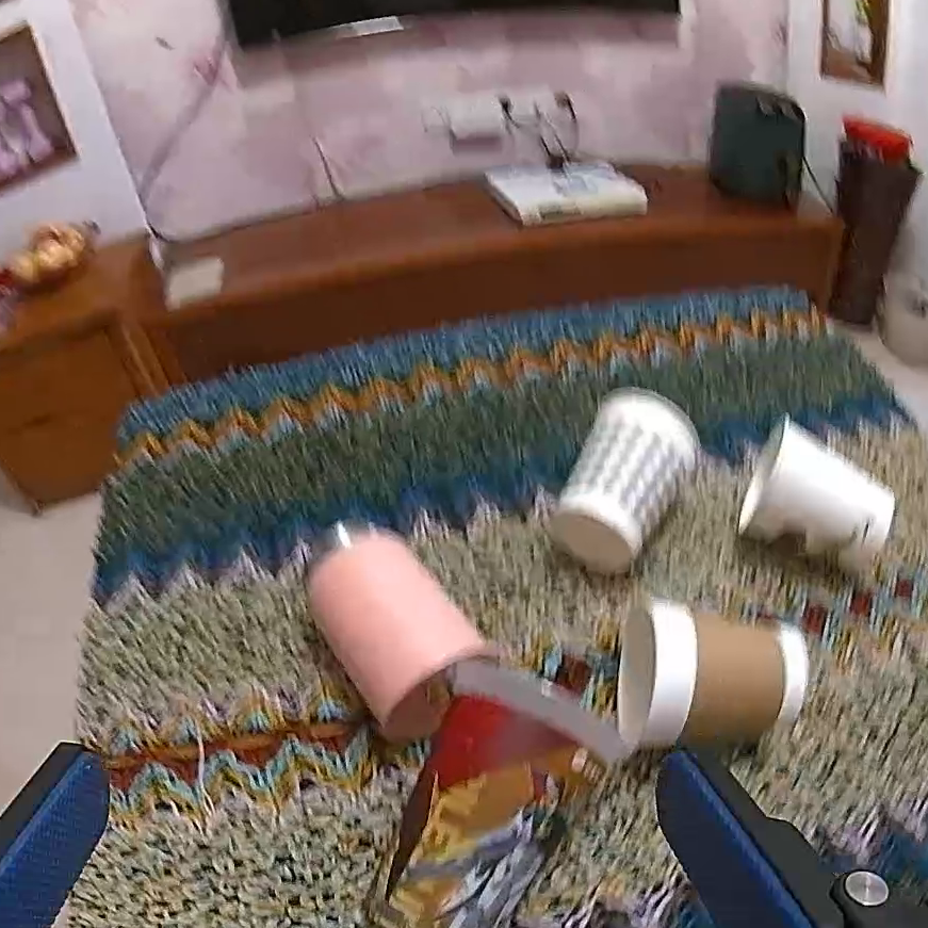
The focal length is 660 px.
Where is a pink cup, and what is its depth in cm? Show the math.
Position in the image: (388, 621)
Edge pixels: (342, 664), (438, 584)
Apparent span = √((438 − 342)² + (664 − 584)²) = 125 px
Real span ≈ 6.0 cm
Depth = focal length × real span / apparent span = 660 × 6.0 / 125 = 31.7 cm
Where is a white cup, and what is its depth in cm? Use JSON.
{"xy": [642, 443], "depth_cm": 34.4}
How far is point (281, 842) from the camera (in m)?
0.308
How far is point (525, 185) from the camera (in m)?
1.313
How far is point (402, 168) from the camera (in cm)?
144.7
